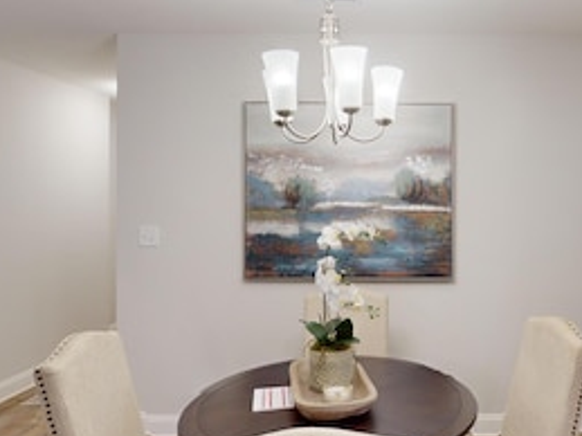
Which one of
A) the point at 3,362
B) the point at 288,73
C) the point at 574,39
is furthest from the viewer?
the point at 3,362

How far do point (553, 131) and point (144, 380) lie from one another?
9.41 feet

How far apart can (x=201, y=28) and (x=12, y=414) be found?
278cm

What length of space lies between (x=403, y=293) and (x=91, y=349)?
202cm

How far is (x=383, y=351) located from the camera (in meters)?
3.30

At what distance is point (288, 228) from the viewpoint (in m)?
3.90

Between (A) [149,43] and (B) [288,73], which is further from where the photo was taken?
(A) [149,43]

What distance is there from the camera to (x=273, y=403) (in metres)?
2.25

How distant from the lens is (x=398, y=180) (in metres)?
3.77

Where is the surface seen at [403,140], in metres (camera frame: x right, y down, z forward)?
(0.67, -0.45, 3.77)

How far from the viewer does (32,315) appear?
5.25m

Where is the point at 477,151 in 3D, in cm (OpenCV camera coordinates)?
(111, -39, 372)

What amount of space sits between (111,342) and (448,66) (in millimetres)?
2448

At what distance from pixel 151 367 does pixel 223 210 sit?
41.1 inches

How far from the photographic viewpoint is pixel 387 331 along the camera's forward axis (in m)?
3.75

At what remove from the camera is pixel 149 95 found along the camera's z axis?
4.08m

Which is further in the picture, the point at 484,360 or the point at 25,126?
the point at 25,126

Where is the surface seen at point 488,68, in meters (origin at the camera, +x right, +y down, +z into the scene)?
(1.17, -0.88, 3.72)

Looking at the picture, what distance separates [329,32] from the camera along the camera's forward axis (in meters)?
2.32

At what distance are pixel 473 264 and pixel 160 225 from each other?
73.8 inches

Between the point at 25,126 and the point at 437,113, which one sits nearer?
the point at 437,113

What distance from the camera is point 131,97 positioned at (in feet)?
13.4

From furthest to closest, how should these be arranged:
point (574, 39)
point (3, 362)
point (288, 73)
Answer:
point (3, 362) → point (574, 39) → point (288, 73)
